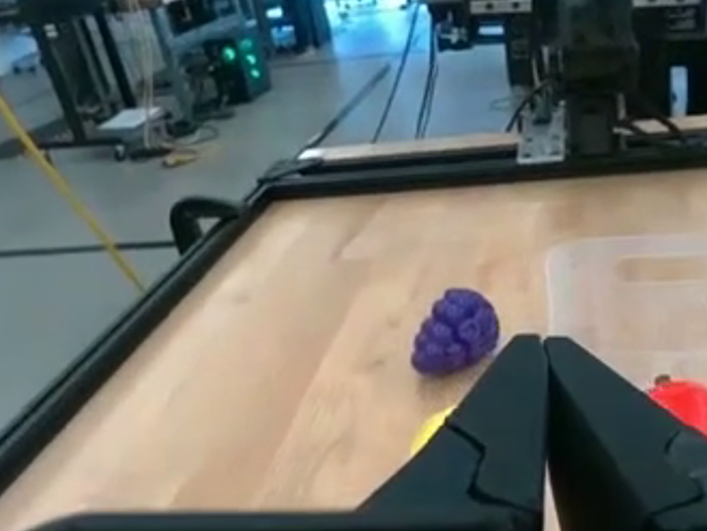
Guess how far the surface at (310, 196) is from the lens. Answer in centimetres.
~79.5 centimetres
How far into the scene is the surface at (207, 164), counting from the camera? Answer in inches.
~161.3 inches
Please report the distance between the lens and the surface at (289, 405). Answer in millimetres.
~465 millimetres
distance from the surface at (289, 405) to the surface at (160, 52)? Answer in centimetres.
~487.7 centimetres
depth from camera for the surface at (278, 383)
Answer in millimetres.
~490 millimetres
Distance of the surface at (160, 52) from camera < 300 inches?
yes
